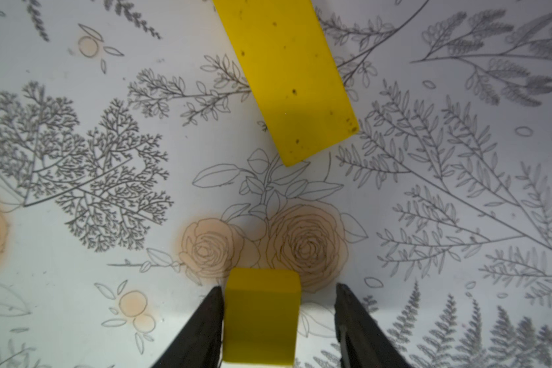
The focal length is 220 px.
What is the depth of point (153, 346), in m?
0.104
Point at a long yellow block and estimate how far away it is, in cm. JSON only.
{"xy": [283, 65], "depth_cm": 7.8}
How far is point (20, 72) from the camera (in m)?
0.089
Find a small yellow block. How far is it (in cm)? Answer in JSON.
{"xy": [263, 314], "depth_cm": 8.5}
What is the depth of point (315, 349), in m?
0.107
